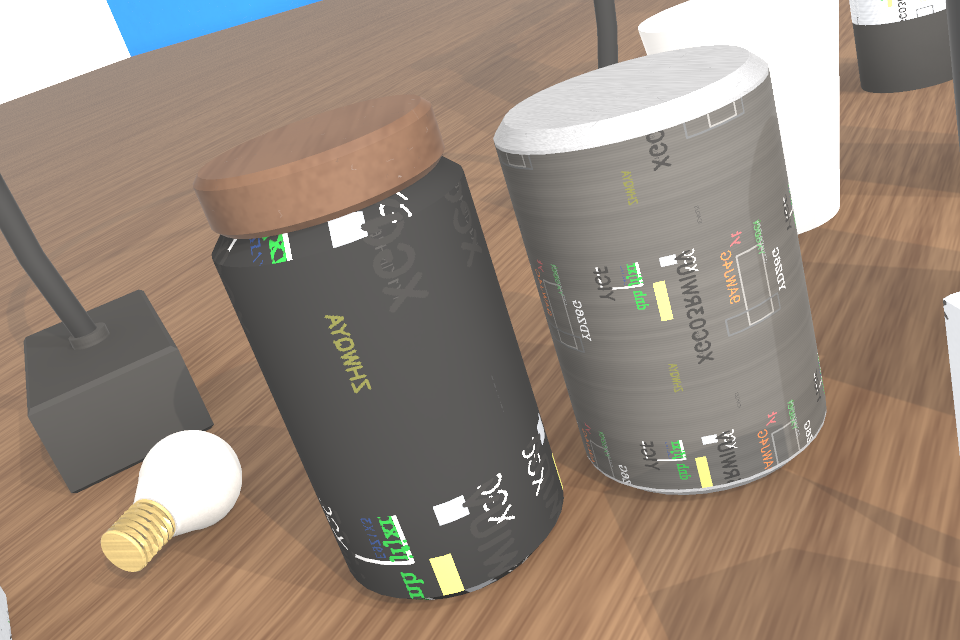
The extra depth of the bulb at (174, 496) over the can at (669, 266) is 7.4 centimeters.
From the viewpoint of this photo, the surface at (374, 431) is 22.6 centimeters away.
The distance from the camera to the surface at (755, 513) is 24.9 centimeters.
The distance from the camera to the jar at (386, 344) comes out to 21.8 centimeters.
The range from the camera to the surface at (601, 223) is 22.9 centimeters.
